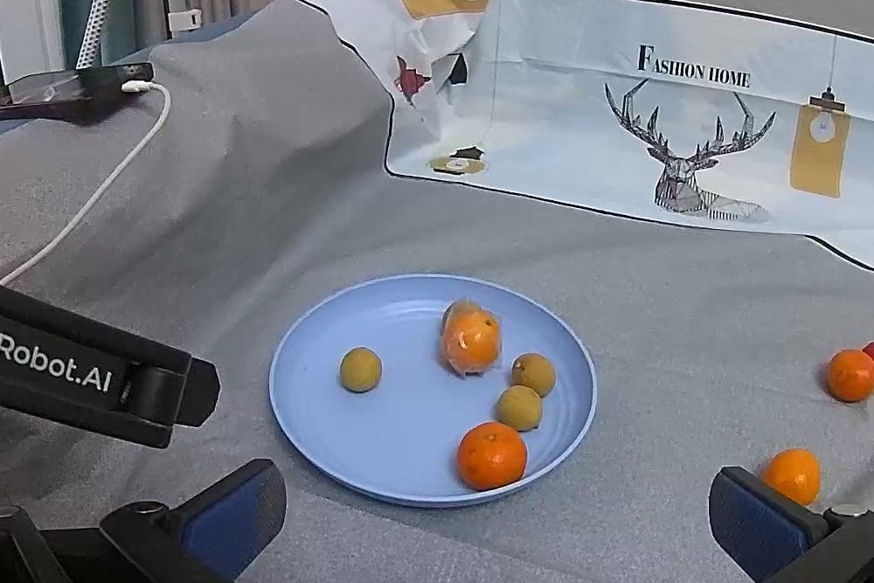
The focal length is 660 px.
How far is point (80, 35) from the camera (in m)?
0.786
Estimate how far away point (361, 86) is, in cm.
55.6
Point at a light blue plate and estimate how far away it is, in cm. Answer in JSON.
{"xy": [312, 396], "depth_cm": 38.5}
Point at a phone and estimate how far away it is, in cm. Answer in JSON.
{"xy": [60, 91], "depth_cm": 35.0}
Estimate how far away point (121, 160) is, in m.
0.343
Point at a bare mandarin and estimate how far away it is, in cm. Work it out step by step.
Position in the image: (490, 454)
Endpoints: (455, 457), (526, 457)
Size in the image = 526 − 455 = 71 px
Real size ≈ 3.7 cm
Distance = focal length × real size ÷ size in the image = 660 × 3.7 ÷ 71 = 34.4 cm
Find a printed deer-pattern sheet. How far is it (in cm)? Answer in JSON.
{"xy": [766, 142], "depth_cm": 66.0}
